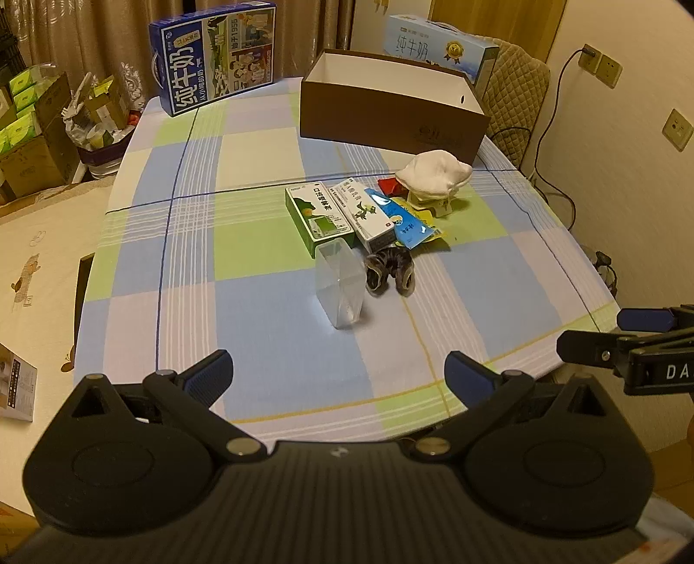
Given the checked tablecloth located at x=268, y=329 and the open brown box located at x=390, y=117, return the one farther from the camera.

the open brown box

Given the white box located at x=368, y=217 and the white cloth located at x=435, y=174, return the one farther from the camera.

the white cloth

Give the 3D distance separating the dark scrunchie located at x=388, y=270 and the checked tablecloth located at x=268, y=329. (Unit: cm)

16.2 centimetres

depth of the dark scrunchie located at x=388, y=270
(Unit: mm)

400 millimetres

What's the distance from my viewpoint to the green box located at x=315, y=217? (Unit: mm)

414 millimetres

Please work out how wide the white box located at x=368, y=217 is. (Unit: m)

0.041 metres

